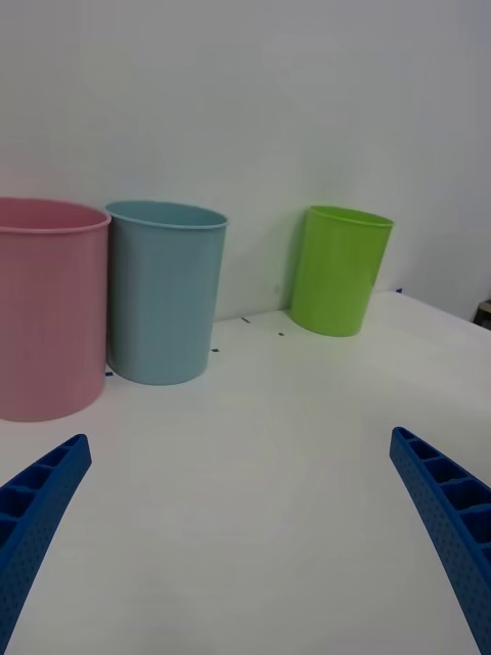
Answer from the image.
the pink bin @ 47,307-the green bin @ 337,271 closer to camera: the pink bin
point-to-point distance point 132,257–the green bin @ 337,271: 15.7 inches
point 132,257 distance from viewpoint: 18.9 inches
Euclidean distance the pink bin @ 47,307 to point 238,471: 10.4 inches
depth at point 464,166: 40.5 inches
